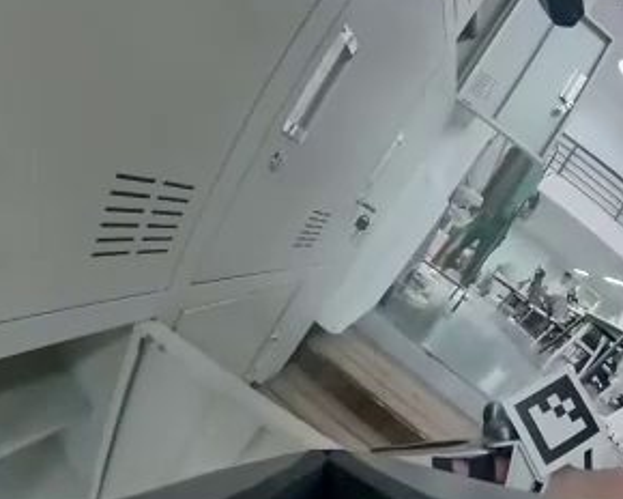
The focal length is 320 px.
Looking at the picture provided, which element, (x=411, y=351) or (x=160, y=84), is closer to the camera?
(x=160, y=84)

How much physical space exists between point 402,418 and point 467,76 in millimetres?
945

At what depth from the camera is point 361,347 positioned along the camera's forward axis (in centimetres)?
114.3

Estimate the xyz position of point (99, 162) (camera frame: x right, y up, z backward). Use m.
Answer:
(-0.115, 0.049, -0.158)

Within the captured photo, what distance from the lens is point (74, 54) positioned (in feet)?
0.38

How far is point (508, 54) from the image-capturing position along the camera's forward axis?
2.152 ft

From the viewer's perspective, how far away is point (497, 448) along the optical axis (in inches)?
7.80

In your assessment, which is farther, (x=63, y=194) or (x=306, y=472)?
(x=63, y=194)

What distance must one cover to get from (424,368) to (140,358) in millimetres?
1149

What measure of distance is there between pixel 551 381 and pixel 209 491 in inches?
9.73

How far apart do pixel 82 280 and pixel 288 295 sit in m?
0.41

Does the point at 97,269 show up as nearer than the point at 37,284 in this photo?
No

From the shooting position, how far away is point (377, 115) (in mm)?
417

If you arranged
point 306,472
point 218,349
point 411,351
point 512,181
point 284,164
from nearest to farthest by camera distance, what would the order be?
point 306,472
point 284,164
point 218,349
point 411,351
point 512,181

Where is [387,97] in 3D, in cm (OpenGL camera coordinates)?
(10.1, 20.4, -41.2)

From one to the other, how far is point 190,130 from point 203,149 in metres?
0.02

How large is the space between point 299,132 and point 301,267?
0.909ft

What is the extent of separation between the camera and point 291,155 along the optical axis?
31.6cm

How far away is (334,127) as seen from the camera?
351 mm

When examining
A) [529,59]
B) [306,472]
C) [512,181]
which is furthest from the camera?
[512,181]

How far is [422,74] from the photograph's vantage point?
1.483 ft

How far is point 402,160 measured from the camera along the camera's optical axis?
645mm

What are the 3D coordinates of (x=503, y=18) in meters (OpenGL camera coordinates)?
(0.459, 0.573, -0.641)
